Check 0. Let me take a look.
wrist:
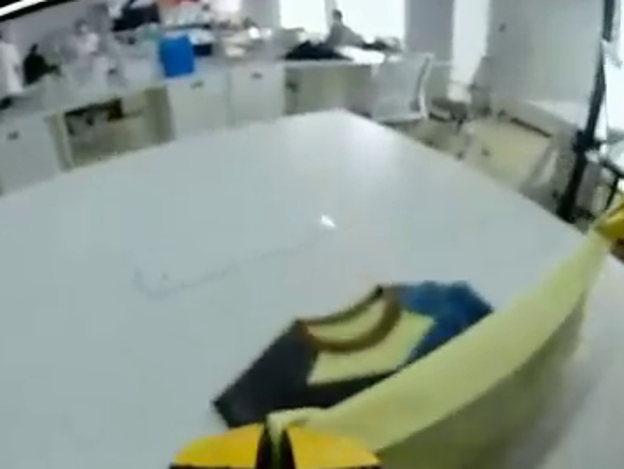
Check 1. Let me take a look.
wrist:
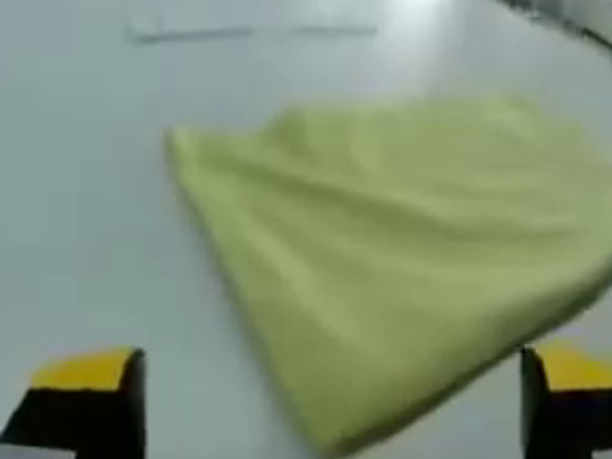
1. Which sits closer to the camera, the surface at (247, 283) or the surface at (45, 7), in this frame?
the surface at (247, 283)
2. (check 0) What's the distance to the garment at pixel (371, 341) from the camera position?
384 mm
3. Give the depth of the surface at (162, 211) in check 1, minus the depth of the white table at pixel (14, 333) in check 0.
-117 mm
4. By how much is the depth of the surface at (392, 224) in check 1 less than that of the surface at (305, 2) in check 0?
5240 mm
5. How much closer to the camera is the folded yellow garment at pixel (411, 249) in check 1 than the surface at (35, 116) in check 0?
1343 mm
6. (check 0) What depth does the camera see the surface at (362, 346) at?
380 mm
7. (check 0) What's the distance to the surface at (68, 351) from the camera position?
351 mm
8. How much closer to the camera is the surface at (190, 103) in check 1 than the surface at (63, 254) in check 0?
182 mm
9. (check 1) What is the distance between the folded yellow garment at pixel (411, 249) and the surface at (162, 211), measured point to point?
139 mm
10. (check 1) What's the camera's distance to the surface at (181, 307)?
203 mm
